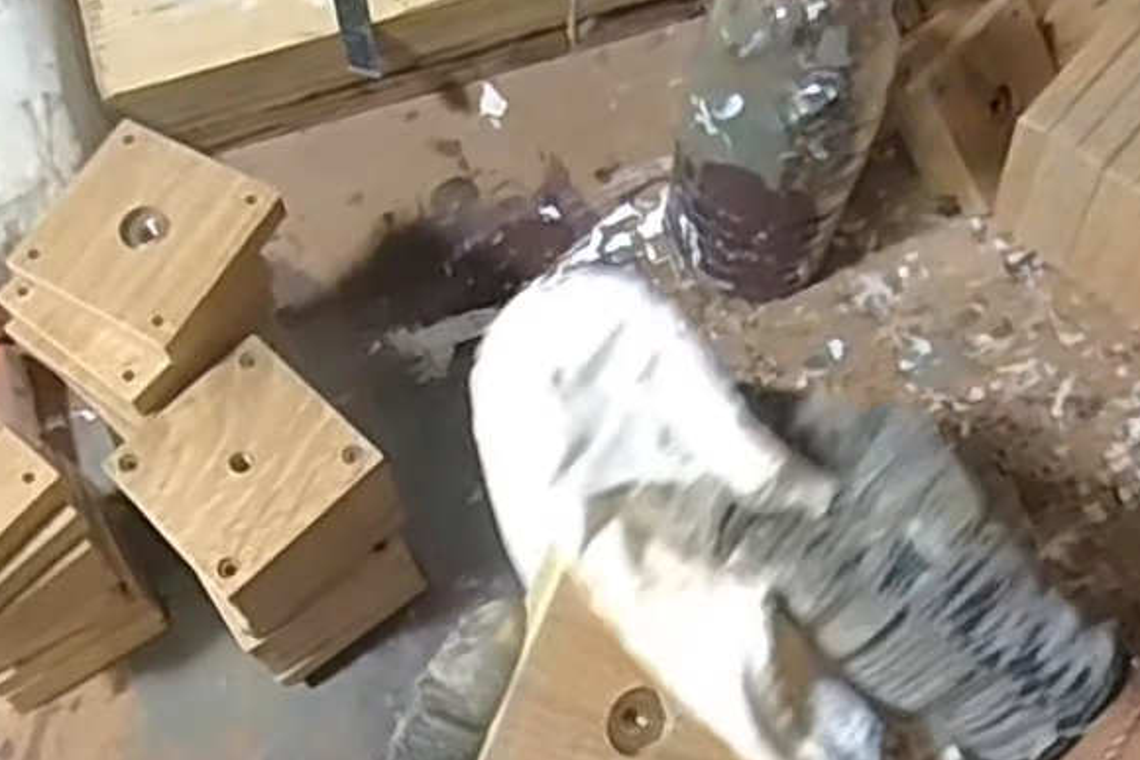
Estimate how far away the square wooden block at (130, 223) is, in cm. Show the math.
Opposite edges: (9, 268), (282, 208)
Actual size ≈ 11.4 cm
Apparent size = √((282 − 9)² + (268 − 208)²) = 280 px
Focal length ≈ 1190 px
Depth = focal length × actual size / apparent size = 1190 × 11.4 / 280 = 48.5 cm
